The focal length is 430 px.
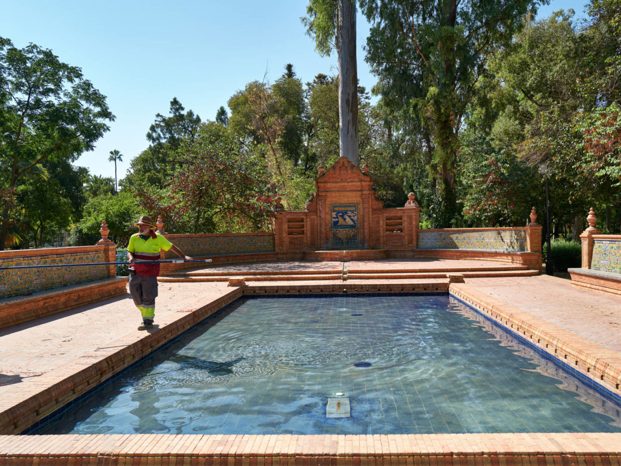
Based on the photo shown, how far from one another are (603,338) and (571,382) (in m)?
1.15

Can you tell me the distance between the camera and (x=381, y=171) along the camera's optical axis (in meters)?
31.1

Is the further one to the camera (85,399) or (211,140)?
(211,140)

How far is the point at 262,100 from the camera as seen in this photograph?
3408 cm

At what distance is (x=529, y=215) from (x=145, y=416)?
599 inches

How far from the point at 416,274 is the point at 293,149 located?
25794mm

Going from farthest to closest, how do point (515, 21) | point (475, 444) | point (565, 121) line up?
point (515, 21), point (565, 121), point (475, 444)

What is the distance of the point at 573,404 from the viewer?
3.95 meters

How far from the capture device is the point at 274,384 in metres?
4.68

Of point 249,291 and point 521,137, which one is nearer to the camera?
point 249,291

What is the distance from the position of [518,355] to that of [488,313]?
2.22 m

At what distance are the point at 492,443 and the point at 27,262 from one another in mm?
7935

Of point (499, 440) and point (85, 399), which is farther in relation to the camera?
point (85, 399)

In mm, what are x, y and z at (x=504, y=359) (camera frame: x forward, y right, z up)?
(5360, 2449, -1594)

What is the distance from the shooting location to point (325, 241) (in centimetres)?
1727

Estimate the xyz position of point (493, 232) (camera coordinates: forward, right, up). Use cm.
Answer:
(1458, 629, 2)

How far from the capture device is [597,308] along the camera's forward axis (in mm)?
7156

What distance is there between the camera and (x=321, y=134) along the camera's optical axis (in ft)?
102

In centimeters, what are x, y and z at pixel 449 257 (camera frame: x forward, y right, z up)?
(1585, 517, -90)

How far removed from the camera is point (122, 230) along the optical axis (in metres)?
32.1

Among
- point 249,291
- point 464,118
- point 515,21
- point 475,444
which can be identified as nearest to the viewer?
point 475,444

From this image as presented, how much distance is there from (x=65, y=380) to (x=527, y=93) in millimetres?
21261

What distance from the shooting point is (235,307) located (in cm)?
949
